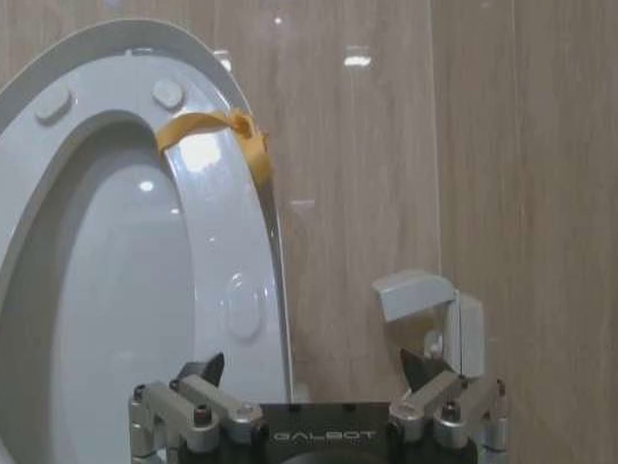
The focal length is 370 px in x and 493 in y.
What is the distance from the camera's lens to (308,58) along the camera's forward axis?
0.70 m

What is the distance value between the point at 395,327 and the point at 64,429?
495 millimetres

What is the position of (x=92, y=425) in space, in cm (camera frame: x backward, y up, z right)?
(-37.4, -15.2, -22.6)

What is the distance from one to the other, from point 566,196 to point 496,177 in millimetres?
138

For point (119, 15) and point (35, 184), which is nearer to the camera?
point (35, 184)

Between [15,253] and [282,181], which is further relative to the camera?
[282,181]

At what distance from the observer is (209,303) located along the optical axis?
0.32m

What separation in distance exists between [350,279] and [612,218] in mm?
385

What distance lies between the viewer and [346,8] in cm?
70.8

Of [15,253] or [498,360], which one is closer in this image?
[15,253]

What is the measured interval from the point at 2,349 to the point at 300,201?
1.471 feet

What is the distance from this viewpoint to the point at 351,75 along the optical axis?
696mm

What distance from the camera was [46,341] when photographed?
0.39 meters

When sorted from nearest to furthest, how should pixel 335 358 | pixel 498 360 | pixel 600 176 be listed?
pixel 600 176
pixel 498 360
pixel 335 358

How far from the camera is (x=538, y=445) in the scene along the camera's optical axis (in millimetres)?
445

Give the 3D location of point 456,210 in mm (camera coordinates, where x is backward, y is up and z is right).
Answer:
(-662, 28, 261)

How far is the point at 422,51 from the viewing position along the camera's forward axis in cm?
70.2

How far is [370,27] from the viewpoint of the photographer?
2.315 ft

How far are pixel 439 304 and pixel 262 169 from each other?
13.29 inches

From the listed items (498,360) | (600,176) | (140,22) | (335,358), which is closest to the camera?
(600,176)

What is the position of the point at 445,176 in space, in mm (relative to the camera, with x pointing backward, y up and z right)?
(-680, 75, 247)

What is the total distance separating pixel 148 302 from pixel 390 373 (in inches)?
16.67

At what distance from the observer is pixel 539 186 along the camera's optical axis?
17.41 inches
